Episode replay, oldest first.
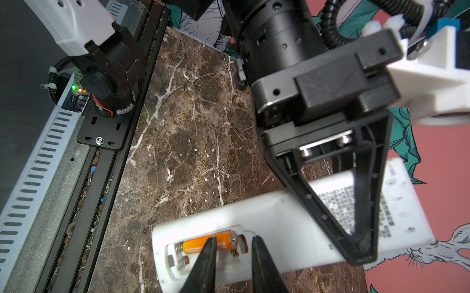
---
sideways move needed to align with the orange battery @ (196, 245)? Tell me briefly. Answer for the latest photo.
That's 25 millimeters left.
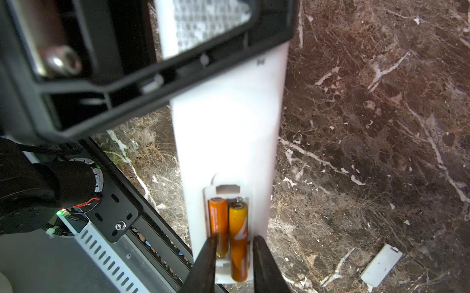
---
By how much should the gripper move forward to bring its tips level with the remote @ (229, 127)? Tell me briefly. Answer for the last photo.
Roughly 6 millimeters.
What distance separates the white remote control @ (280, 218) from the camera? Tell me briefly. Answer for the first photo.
Roughly 110 millimeters from the viewpoint.
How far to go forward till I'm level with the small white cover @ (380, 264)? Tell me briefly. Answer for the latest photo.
Around 73 millimeters forward.
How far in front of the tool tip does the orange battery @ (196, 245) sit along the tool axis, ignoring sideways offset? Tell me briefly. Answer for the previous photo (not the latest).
The orange battery @ (196, 245) is 16 millimeters ahead.
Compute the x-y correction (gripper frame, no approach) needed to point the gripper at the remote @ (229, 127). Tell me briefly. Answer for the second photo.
That's 0 millimeters left and 64 millimeters up.
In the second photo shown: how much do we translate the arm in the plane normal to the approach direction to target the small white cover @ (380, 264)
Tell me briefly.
About 207 millimeters right and 144 millimeters down.
